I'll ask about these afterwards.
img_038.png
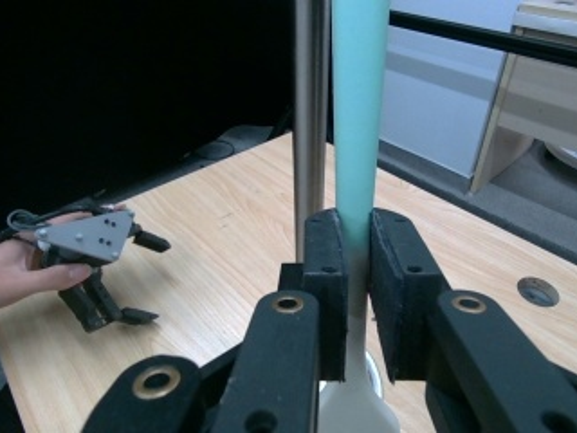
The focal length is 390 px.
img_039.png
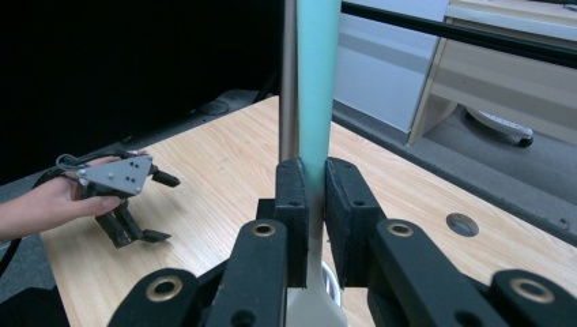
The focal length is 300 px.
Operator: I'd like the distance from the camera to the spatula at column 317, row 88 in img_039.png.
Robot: 83 mm
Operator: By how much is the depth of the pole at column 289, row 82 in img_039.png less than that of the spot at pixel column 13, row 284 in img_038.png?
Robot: 191 mm
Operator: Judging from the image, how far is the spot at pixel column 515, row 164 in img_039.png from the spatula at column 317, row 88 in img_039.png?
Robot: 1915 mm
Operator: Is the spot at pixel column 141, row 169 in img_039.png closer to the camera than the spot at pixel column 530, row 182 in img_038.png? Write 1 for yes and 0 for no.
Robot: 1
